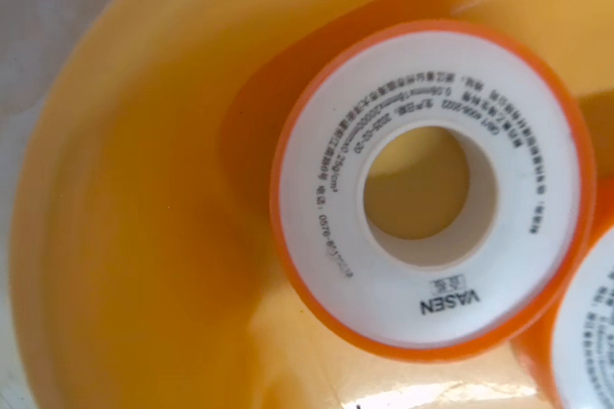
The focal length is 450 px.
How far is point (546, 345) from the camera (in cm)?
10.9
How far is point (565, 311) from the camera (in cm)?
10.6
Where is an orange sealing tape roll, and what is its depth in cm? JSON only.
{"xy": [437, 296], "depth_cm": 10.5}
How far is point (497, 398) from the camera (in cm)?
13.4
